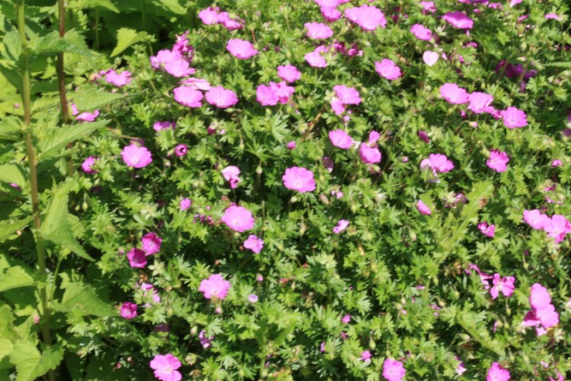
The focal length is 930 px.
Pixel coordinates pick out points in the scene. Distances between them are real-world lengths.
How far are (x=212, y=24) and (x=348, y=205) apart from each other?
0.82 metres

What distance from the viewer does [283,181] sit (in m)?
2.75

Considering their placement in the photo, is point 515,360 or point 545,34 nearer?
point 515,360

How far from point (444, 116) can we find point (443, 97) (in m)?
0.08

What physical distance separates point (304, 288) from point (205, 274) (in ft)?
1.01

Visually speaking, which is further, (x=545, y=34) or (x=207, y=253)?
(x=545, y=34)

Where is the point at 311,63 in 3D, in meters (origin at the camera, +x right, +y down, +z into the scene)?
(0.08, -0.41, 2.97)

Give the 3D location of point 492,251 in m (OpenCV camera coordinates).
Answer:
(0.62, 0.18, 2.82)

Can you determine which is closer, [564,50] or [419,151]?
[419,151]

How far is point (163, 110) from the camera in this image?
2.89m

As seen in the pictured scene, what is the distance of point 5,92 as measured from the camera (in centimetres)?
302

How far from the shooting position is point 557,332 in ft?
9.59

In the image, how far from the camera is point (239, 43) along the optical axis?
9.78 ft

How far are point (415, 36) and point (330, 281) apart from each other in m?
1.03

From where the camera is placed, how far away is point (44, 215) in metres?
2.60

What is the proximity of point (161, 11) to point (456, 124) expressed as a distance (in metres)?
1.28

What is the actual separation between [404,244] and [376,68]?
0.63m

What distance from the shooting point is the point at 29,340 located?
8.69 feet

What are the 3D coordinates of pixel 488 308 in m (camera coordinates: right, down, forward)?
(0.62, 0.36, 2.88)

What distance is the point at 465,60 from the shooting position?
327 cm

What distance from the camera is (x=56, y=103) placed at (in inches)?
105
